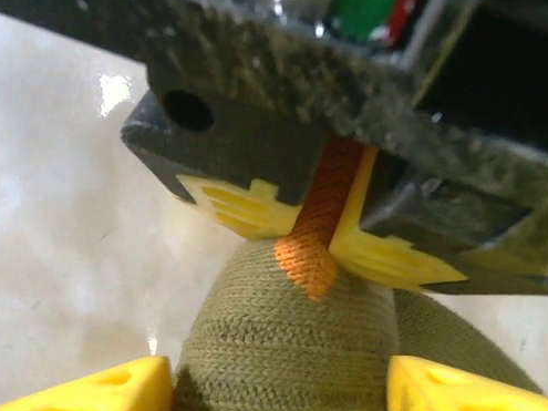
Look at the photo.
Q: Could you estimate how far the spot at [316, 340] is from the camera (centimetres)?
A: 8.5 centimetres
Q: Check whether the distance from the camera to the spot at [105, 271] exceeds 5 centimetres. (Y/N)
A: Y
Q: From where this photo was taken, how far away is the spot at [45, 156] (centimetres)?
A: 11.6 centimetres
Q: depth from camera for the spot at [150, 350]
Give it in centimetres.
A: 11.5 centimetres
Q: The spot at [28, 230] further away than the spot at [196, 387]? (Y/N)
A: Y
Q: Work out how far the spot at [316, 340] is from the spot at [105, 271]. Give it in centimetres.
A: 6.1 centimetres
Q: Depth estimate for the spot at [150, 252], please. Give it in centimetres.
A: 12.0 centimetres
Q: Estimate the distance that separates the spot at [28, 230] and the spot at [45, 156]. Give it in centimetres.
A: 2.0 centimetres
